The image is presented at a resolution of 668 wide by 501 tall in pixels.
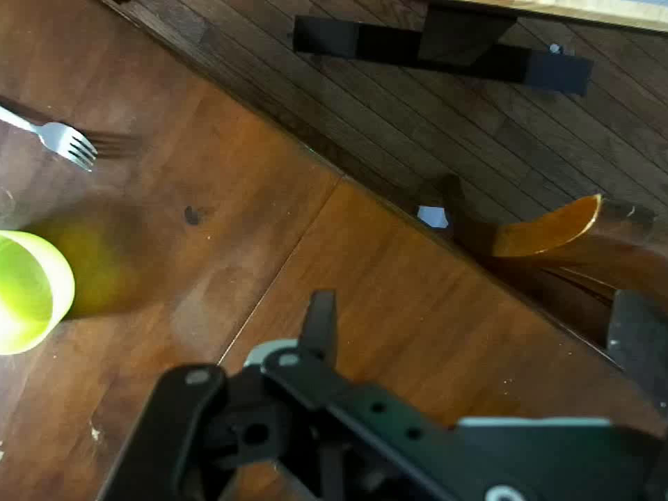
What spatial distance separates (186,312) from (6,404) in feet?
0.763

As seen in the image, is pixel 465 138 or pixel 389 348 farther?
pixel 465 138

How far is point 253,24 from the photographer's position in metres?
1.232

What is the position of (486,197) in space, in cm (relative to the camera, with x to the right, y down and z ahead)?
(37.9, -13.0, 123.6)

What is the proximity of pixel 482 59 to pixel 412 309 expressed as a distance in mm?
892

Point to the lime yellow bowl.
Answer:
(45,299)

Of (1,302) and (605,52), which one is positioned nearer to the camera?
(1,302)

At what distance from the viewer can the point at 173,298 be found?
0.517 meters

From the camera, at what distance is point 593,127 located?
117.1 centimetres

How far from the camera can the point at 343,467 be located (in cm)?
9.7

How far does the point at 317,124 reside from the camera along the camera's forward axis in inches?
49.49

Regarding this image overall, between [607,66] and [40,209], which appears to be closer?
[40,209]

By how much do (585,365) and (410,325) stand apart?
0.548 ft

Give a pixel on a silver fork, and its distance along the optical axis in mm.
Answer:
(63, 141), 499 mm

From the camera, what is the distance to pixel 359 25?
46.50 inches

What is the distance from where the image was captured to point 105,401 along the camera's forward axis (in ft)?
1.822

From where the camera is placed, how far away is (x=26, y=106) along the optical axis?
503 millimetres

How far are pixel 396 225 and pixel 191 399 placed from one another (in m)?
0.376

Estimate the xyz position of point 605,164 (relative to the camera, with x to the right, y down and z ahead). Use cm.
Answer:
(65.8, -20.9, 118.5)
